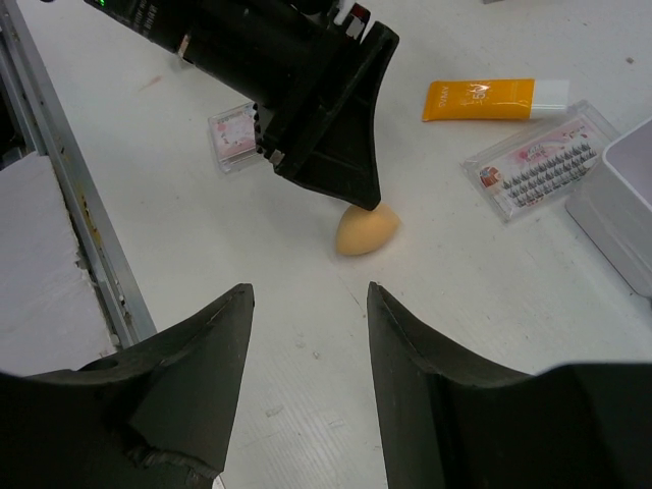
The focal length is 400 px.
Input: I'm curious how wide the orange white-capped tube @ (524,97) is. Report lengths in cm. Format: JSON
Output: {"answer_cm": 3.4}
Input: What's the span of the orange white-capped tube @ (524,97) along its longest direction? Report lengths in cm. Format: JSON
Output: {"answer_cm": 11.4}
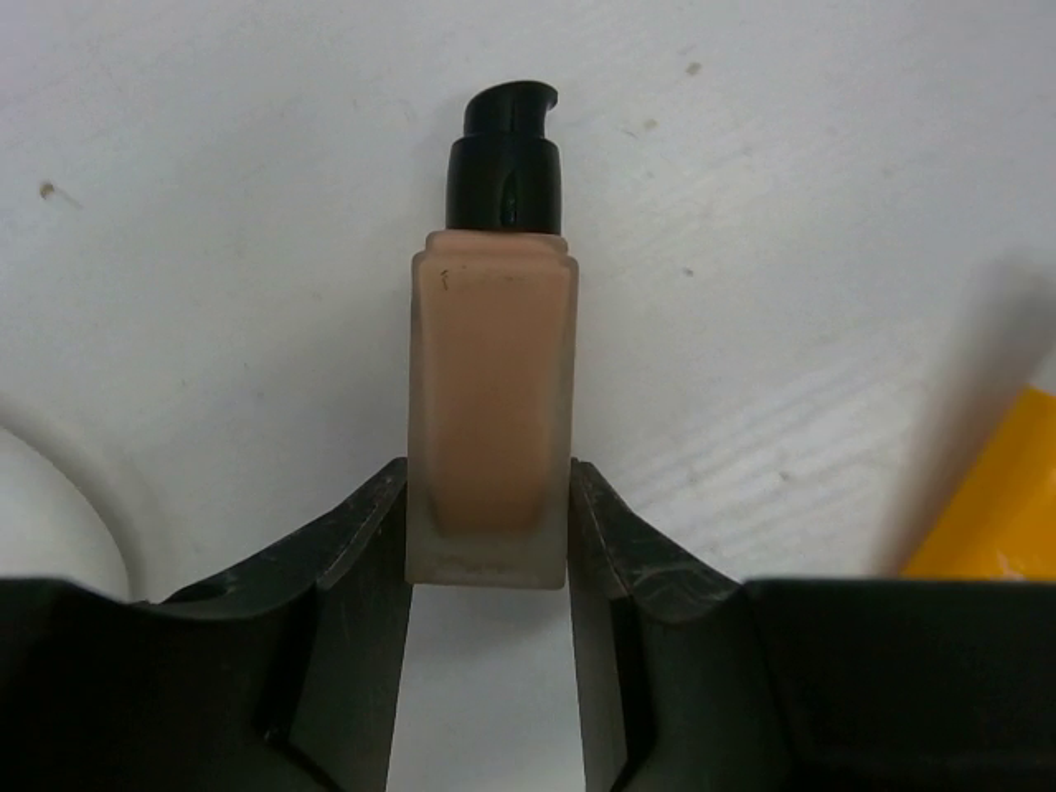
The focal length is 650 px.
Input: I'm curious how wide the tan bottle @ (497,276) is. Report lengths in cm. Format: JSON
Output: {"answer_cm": 3.0}
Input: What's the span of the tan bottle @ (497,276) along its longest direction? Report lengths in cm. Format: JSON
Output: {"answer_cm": 9.5}
